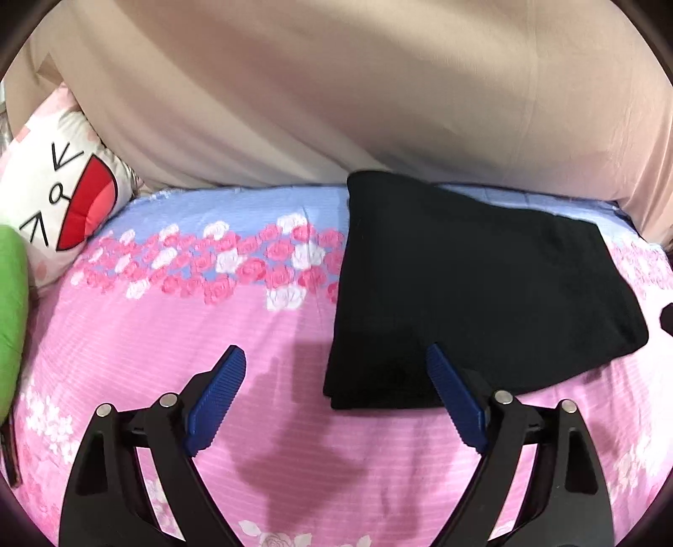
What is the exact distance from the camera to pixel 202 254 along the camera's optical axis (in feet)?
0.923

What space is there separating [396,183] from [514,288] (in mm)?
151

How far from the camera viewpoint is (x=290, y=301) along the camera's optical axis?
0.225 m

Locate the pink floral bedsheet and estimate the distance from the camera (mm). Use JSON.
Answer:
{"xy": [176, 336], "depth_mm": 203}

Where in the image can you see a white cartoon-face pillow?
(55, 202)

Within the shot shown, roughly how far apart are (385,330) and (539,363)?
0.112m

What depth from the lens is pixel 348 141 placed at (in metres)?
0.274

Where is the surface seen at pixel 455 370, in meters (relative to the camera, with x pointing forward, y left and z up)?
(0.086, -0.046, -0.036)

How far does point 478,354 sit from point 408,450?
75 millimetres

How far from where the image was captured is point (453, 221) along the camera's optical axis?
202 mm

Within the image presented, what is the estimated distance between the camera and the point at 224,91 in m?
0.227

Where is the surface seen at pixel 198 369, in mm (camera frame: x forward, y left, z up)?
(180, 112, -77)

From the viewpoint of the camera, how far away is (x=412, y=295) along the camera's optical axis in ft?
0.529

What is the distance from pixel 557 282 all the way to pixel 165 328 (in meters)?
0.359

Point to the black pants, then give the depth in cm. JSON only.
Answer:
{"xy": [475, 286], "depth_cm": 16.0}

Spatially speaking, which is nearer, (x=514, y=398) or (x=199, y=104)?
(x=514, y=398)

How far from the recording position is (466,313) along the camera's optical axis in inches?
5.92

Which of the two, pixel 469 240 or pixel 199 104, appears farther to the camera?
pixel 199 104

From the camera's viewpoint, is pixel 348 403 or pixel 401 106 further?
pixel 401 106

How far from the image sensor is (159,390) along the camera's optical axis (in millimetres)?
164
